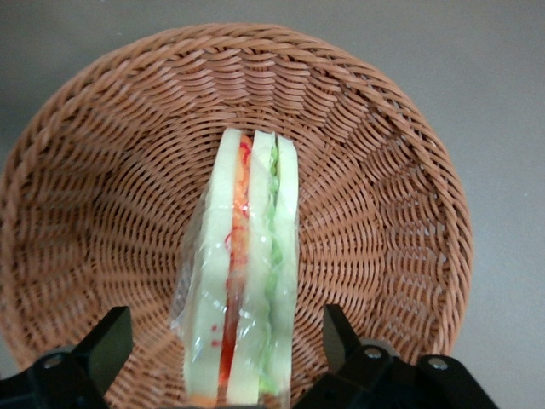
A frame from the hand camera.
<question>whether the basket near column 103, row 170 is farther from the viewer than the sandwich near column 243, row 282
(Y/N)</question>
<answer>Y</answer>
<question>For this photo, is the surface at column 519, row 127 or the surface at column 242, row 191 closer to the camera?</question>
<answer>the surface at column 242, row 191</answer>
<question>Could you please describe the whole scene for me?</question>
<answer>A brown wicker basket sits on a plain grey surface, seen from above. Inside it lies a sandwich in clear plastic, with white bread and red and green fillings. Two black gripper fingers reach in from the bottom edge of the view.</answer>
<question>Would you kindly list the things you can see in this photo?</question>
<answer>I can see a wicker basket, a sandwich in clear wrapping, a grey surface and two black gripper fingers.</answer>
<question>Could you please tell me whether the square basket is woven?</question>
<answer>The basket is actually round, and yes, it is woven.</answer>
<question>What depth does the camera see the surface at column 387, row 396 at?</question>
<answer>about 9.3 cm</answer>
